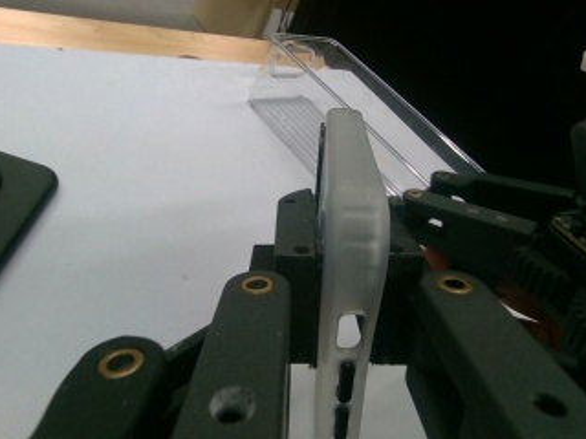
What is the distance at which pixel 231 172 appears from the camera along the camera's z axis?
321 millimetres

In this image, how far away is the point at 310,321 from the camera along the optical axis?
84 mm

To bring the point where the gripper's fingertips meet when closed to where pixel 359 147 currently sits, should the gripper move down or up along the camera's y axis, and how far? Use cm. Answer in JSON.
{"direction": "up", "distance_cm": 2.4}

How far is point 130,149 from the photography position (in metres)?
0.291

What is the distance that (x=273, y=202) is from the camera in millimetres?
319

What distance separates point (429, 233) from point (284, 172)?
0.216 meters

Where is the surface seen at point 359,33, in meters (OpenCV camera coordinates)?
(0.216, -0.603, 1.280)

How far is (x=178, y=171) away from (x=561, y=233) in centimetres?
25.0

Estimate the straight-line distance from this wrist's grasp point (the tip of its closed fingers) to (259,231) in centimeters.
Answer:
18.0

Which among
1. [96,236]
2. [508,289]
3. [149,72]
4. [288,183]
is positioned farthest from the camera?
[149,72]

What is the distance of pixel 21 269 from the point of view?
200 millimetres

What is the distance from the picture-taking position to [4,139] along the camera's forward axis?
0.249m

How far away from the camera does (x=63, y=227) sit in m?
0.225

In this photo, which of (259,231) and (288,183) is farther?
(288,183)

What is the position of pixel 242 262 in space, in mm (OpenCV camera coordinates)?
(-34, 29, 265)

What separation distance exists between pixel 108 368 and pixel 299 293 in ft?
0.124

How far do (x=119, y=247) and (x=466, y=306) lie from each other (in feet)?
0.692

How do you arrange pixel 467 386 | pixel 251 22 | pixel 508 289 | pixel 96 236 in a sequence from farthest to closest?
1. pixel 251 22
2. pixel 96 236
3. pixel 508 289
4. pixel 467 386

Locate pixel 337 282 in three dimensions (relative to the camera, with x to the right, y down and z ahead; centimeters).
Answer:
(0.9, 1.2, 7.8)

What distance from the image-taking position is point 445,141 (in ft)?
1.215

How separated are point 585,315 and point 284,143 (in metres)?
0.314

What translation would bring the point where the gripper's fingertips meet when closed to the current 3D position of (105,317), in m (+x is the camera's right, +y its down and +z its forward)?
(-0.106, 0.044, 0.090)

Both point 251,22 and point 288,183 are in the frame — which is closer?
point 288,183

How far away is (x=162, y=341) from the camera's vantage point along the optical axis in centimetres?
20.7

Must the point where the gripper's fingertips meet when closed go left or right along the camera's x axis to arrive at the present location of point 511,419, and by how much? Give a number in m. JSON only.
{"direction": "right", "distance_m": 0.017}

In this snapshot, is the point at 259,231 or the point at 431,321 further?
the point at 259,231
